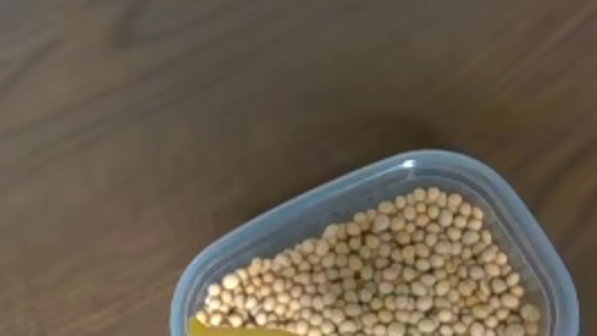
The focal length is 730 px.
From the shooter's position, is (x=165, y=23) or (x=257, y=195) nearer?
(x=257, y=195)

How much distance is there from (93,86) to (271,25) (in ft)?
0.398

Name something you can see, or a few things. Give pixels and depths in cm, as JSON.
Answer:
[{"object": "beans", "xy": [399, 301], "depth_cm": 33.2}]

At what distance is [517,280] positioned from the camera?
1.070 feet

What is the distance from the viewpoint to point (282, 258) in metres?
0.346

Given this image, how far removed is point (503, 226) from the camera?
0.331 meters

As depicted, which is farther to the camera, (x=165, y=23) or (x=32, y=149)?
(x=165, y=23)

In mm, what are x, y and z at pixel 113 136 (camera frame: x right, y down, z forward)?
(-117, -20, 456)

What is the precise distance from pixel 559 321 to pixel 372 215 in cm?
9.1

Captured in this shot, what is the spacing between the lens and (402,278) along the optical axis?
1.107ft

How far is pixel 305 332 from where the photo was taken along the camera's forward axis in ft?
1.091

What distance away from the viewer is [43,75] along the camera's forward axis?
486 millimetres

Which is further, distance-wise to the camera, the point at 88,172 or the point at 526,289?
the point at 88,172

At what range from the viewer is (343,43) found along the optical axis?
1.522 ft

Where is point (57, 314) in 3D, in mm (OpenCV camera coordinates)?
(-140, 85, 405)

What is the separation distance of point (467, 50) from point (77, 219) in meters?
0.247

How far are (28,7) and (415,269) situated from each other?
0.343 meters

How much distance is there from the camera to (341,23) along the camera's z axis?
0.470 metres
